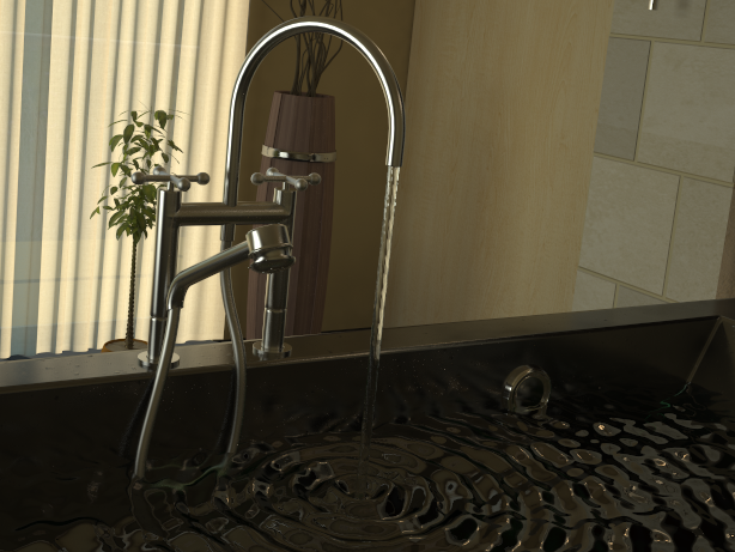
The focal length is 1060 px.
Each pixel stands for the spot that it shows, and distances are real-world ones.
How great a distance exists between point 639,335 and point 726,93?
855 millimetres

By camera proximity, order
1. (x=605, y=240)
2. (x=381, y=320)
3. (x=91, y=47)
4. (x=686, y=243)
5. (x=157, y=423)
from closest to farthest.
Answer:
(x=381, y=320), (x=157, y=423), (x=686, y=243), (x=605, y=240), (x=91, y=47)

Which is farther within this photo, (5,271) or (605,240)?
(5,271)

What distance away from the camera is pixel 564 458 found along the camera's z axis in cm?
150

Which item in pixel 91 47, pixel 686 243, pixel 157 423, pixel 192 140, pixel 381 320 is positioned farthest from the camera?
pixel 192 140

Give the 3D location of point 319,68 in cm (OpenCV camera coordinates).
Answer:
(-14, -60, 306)

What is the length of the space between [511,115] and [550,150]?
23cm

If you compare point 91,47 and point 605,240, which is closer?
point 605,240

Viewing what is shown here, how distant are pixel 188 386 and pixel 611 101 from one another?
1677mm

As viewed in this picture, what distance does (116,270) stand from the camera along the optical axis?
360cm

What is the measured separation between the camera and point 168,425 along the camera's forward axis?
1372 mm

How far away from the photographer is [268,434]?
57.3 inches

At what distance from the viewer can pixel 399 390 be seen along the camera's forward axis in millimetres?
1555

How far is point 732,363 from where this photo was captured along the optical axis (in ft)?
6.06

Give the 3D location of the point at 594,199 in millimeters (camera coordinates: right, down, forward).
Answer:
(595, -201, 2761)

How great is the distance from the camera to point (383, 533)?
124 centimetres

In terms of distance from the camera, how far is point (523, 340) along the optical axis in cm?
166

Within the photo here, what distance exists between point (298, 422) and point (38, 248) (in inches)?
86.6

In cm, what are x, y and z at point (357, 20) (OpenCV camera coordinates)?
(-4, -94, 387)

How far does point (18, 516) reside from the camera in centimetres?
121

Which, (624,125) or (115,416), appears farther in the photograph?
(624,125)

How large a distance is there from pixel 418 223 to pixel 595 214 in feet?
4.37

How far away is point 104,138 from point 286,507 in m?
2.43
